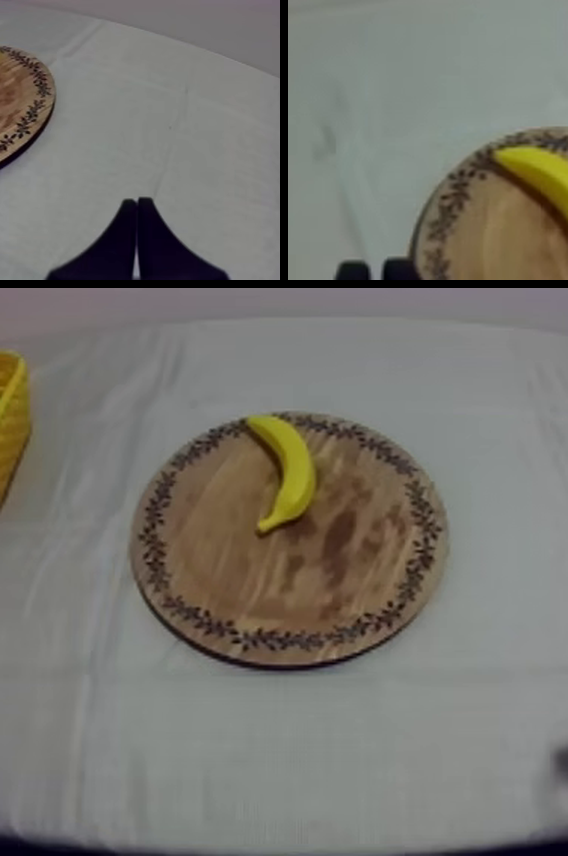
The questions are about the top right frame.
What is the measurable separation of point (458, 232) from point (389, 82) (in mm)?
189

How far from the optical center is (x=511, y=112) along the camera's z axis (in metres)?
0.61

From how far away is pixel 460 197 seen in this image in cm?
53.3

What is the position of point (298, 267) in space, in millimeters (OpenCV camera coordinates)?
(-103, 104, 484)

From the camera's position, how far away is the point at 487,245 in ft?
1.66

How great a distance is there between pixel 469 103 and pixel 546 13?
18.1 cm

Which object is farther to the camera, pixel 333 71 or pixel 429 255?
pixel 333 71

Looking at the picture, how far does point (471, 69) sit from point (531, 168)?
0.502ft

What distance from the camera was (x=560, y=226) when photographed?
0.53 meters

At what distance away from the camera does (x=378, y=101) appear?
1.996ft

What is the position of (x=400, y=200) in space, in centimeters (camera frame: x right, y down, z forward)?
(-2.3, 5.3, 53.6)

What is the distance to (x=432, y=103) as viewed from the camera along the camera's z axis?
613mm

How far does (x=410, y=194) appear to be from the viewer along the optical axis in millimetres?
541

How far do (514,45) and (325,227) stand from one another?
1.002 feet

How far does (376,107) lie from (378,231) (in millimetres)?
139

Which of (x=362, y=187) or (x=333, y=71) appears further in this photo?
(x=333, y=71)

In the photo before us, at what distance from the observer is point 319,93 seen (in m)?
0.61

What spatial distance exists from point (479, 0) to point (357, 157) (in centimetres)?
26.7

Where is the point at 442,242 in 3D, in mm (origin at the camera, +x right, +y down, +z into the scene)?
(12, 83, 502)

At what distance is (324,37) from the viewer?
65.6 centimetres
